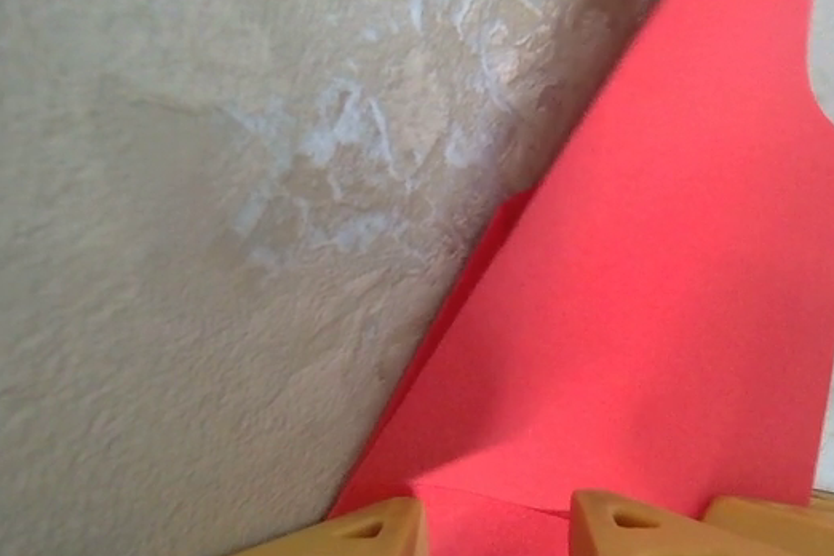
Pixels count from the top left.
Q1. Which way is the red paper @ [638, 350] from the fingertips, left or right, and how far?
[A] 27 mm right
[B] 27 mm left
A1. [A] 27 mm right

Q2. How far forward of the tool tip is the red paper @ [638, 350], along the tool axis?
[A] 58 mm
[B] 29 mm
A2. [B] 29 mm

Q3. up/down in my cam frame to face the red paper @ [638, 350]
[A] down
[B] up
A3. [B] up

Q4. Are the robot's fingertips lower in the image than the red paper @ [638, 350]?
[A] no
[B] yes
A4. [B] yes

